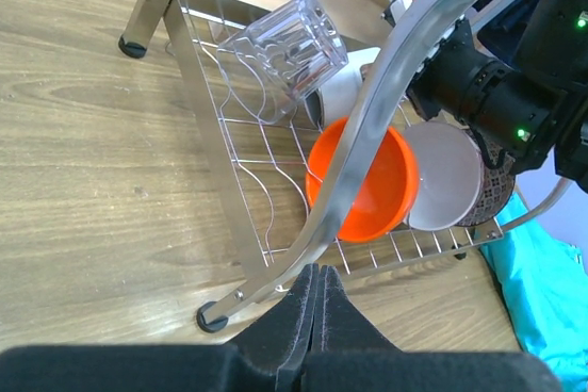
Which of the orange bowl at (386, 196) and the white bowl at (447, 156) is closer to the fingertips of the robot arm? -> orange bowl
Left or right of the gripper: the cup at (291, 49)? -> left
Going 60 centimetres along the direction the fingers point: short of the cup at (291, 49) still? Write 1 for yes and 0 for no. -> 0
